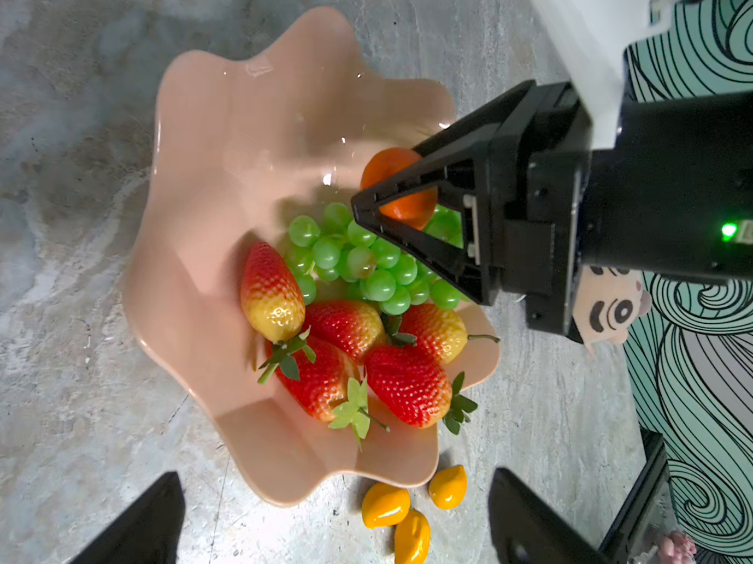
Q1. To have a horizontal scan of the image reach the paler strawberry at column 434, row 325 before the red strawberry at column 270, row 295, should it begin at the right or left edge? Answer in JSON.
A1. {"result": "right"}

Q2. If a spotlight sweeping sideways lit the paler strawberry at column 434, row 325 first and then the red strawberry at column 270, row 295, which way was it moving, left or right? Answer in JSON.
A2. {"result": "left"}

